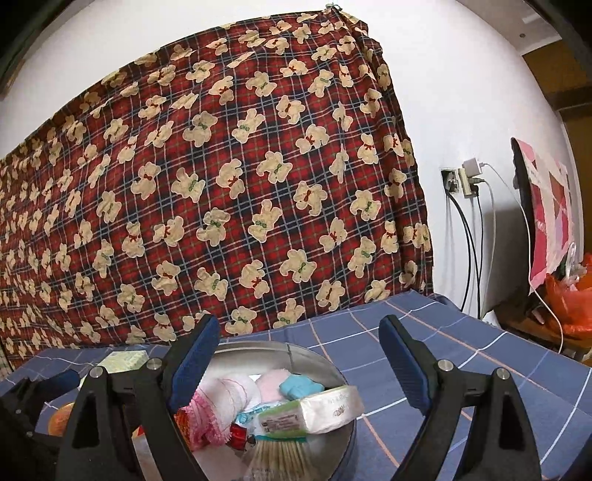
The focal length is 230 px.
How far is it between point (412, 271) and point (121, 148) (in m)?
0.751

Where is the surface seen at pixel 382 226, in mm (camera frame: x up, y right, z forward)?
(65, 193, 496)

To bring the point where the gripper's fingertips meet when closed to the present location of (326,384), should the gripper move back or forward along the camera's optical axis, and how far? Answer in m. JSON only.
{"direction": "forward", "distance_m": 0.101}

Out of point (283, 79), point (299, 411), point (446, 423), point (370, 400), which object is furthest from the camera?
point (283, 79)

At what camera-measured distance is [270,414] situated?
136mm

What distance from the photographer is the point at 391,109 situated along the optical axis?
1.459 ft

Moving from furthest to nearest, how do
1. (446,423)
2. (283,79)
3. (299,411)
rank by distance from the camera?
(283,79)
(299,411)
(446,423)

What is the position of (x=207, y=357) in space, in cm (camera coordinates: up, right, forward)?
(-4.8, -4.2, 9.2)

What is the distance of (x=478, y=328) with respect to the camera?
271mm

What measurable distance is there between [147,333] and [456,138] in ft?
3.397

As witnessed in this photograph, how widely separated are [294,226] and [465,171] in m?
0.572

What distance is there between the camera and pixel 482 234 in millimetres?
536

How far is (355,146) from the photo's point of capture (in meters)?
0.476

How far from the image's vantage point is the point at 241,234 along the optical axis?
451 millimetres

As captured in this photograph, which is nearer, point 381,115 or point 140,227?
point 140,227

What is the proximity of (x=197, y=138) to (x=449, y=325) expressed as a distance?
59.4cm

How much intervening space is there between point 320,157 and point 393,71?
0.436m

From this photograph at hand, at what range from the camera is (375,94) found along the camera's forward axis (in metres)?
0.435

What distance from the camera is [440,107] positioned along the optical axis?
0.516 m

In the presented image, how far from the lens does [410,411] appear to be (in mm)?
179

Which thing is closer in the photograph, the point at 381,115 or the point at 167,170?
the point at 167,170

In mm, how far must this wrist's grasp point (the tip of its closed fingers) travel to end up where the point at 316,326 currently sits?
337

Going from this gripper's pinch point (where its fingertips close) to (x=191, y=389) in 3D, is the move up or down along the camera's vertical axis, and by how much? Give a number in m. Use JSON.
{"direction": "down", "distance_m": 0.017}

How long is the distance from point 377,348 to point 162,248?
1.452 ft

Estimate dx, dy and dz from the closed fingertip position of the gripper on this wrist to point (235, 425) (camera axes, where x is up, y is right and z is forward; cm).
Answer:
(-12.2, -6.0, 3.2)

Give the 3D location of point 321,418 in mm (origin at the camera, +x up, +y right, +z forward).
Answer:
(-96, 13, 108)

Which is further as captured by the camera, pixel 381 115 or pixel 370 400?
pixel 381 115
